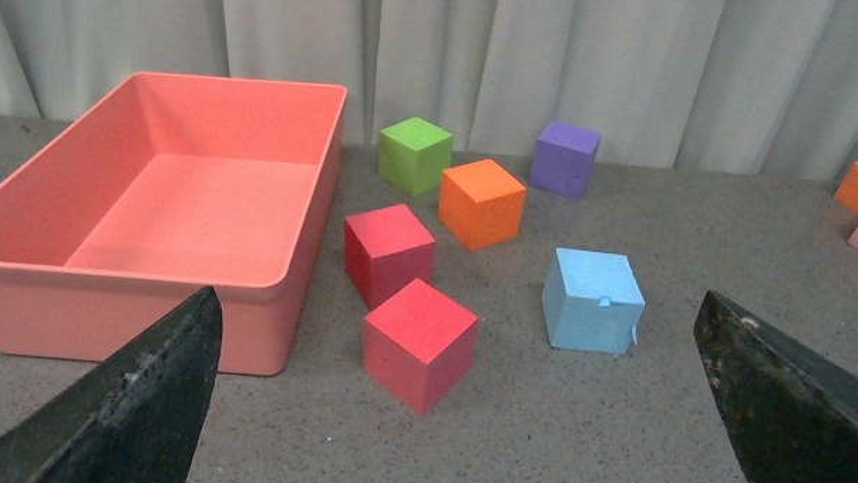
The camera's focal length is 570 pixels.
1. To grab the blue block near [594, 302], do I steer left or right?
right
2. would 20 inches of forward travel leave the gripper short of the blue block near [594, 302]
No
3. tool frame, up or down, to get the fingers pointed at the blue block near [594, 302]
Down
